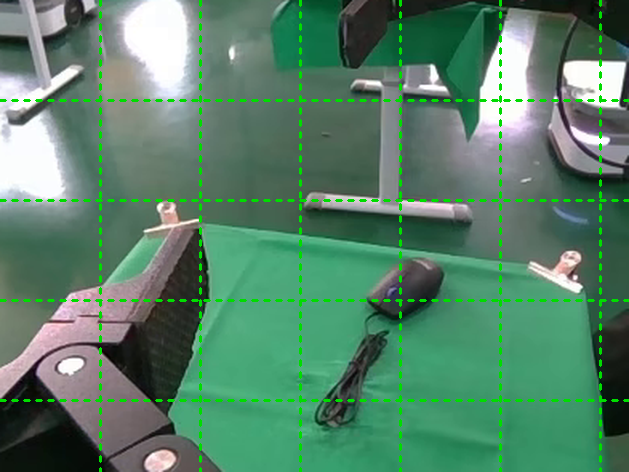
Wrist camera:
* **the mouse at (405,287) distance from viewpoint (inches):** 32.7
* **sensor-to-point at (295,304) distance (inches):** 33.5
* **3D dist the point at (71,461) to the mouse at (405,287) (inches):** 29.0
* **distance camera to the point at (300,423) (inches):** 27.7
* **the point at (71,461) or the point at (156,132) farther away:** point at (156,132)
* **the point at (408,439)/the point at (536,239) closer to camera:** point at (408,439)
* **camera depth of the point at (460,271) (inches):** 35.2
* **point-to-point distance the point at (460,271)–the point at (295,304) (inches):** 8.6
